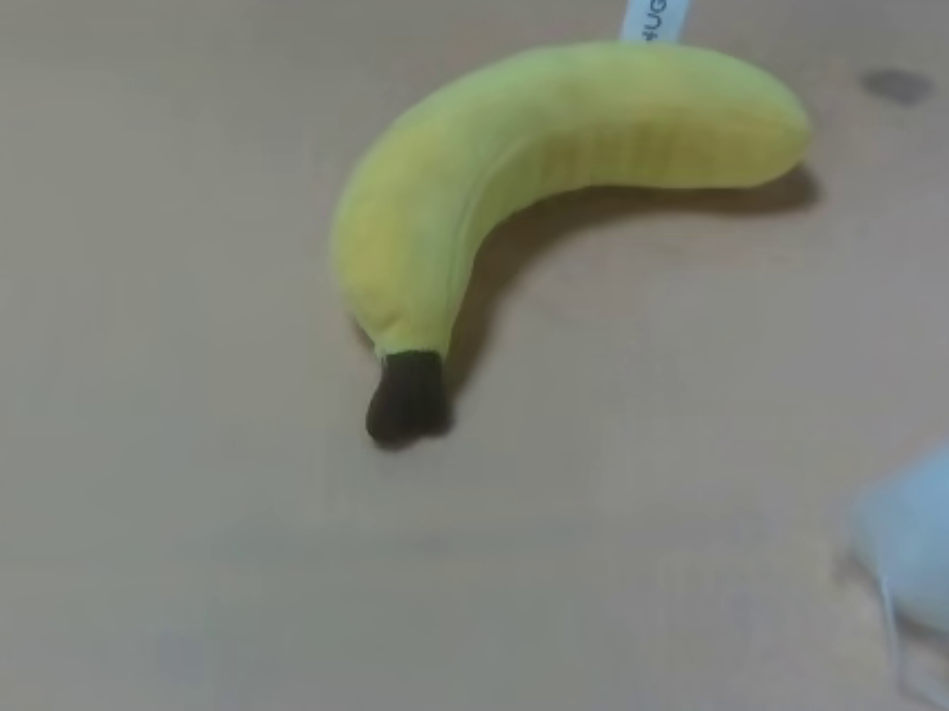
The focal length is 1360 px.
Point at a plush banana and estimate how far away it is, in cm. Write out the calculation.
Position in the image: (544, 122)
Endpoints: (357, 321), (716, 52)
Size in pixels = √((716 - 357)² + (321 - 52)²) = 449 px
Physical size ≈ 14.6 cm
Depth = focal length × physical size / size in pixels = 1360 × 14.6 / 449 = 44.2 cm
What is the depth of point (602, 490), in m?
0.41
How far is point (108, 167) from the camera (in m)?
0.49
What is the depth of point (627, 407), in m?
0.43
